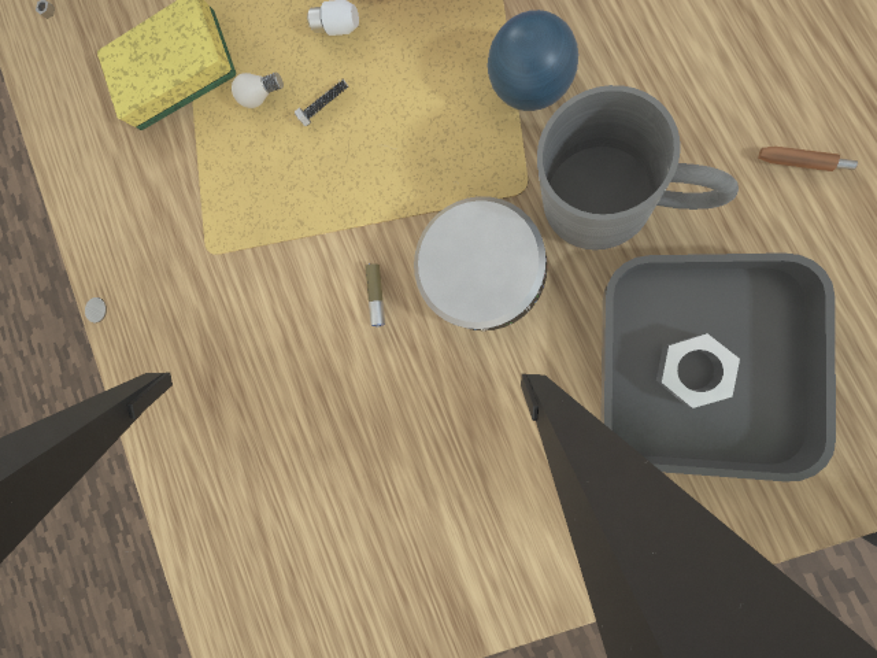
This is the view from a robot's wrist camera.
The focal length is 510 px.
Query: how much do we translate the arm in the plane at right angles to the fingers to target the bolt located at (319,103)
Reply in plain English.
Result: That's 6.0 centimetres left and 9.7 centimetres up.
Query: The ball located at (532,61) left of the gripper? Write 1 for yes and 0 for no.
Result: 0
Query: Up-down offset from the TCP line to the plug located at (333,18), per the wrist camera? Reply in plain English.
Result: 15.4 centimetres up.
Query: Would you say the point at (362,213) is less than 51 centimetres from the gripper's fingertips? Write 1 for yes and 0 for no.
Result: 1
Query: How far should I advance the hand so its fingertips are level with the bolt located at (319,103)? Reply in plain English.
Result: I'd say 27.5 centimetres.
